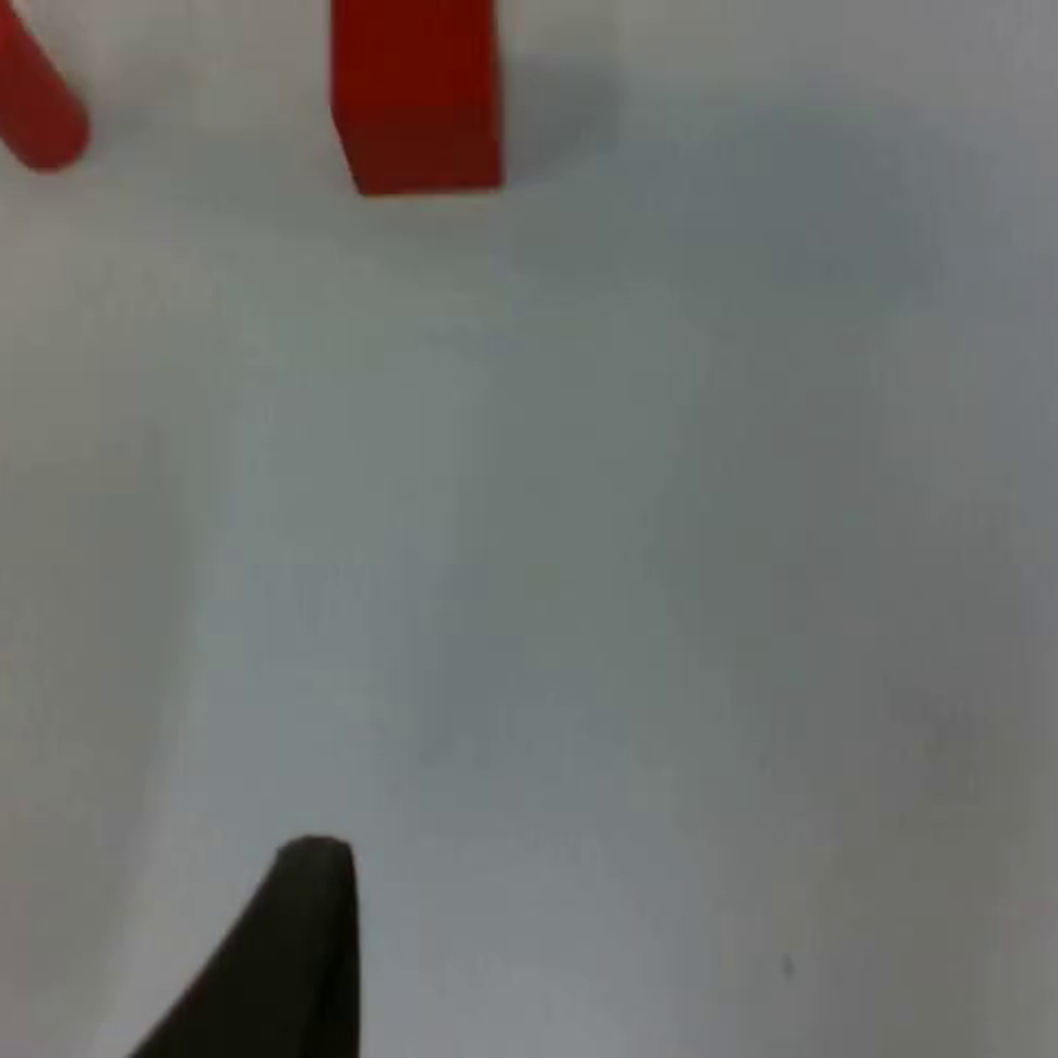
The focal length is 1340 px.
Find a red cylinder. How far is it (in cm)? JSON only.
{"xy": [5, 84], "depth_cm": 41.4}
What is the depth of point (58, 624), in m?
0.41
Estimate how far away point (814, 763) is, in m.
0.37
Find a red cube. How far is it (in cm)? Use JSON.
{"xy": [419, 93], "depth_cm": 38.6}
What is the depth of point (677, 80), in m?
0.43
